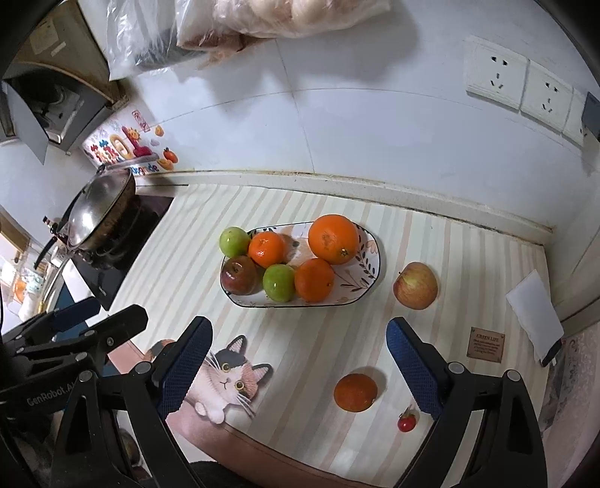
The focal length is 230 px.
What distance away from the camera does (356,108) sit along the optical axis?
0.295 metres

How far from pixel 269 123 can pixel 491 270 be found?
48.6cm

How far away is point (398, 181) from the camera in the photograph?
38.7 cm

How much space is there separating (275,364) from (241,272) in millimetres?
151

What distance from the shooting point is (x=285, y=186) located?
508mm

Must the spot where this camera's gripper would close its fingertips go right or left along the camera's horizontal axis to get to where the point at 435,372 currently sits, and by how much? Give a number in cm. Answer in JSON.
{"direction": "right", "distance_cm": 4.8}

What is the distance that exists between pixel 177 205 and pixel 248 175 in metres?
0.252

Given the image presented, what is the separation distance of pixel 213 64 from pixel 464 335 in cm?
56.3

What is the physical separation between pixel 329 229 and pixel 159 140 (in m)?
0.560

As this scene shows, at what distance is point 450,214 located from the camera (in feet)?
1.232

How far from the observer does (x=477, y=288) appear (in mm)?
302

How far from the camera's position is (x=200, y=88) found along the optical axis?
0.334 metres

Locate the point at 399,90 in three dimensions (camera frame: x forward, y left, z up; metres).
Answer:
(0.240, -0.139, 0.227)

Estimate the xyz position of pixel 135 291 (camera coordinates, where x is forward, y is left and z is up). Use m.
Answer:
(0.477, 0.413, -0.091)

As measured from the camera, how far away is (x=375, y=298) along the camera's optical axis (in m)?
0.345

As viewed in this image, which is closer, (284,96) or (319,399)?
(319,399)

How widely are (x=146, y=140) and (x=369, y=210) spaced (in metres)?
0.659

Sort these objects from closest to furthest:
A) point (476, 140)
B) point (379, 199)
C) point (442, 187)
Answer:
point (476, 140) → point (442, 187) → point (379, 199)

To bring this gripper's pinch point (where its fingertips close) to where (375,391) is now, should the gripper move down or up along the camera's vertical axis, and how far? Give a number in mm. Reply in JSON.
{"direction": "down", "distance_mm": 134}

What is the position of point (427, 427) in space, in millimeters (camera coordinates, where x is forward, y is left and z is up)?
(220, -180, -241)

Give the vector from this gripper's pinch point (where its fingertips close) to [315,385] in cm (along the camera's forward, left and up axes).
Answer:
(16.8, -2.3, -15.1)

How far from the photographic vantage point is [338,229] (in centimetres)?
32.9

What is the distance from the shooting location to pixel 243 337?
0.361m

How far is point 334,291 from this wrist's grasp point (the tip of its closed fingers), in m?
0.236

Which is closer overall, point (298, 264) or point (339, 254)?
point (339, 254)

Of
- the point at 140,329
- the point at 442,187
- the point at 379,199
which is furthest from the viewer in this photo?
the point at 379,199
